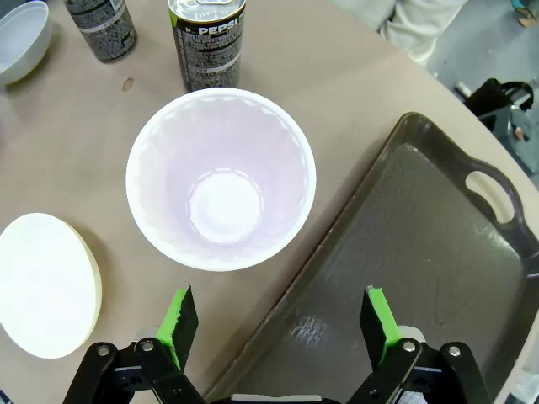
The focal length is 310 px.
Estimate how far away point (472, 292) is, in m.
0.268
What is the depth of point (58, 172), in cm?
23.7
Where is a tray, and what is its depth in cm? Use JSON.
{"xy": [414, 235], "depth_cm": 26.9}
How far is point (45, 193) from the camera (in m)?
0.232
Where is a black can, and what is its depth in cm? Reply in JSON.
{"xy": [104, 21], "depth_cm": 20.0}
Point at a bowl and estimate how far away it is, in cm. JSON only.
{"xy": [221, 174], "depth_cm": 24.7}
